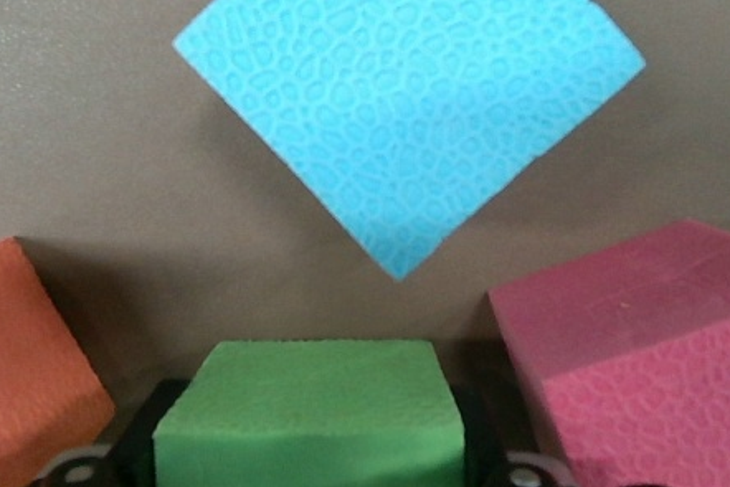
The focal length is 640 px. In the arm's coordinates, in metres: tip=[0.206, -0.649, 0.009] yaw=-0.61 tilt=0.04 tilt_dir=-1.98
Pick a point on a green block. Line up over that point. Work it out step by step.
Green block: pixel (308, 439)
Where the gripper would land: (320, 432)
Offset right in the image ≈ 0.000 m
Offset up in the image ≈ 0.019 m
Image right, in the arm's axes = (cos(yaw), sin(yaw)) = (cos(-0.61), sin(-0.61)) = (0.820, -0.573)
Image up, in the arm's axes = (-sin(yaw), cos(yaw)) = (0.573, 0.820)
Move = offset right × image right + offset up × image up = 0.000 × (0.820, -0.573) + 0.019 × (0.573, 0.820) = (0.011, 0.016) m
Target = tip + move = (0.206, -0.649) + (0.011, 0.016) = (0.217, -0.633) m
Distance to move = √(0.011² + 0.016²) = 0.019 m
Lined up already (within 0.02 m)? 0.019 < 0.02, so yes
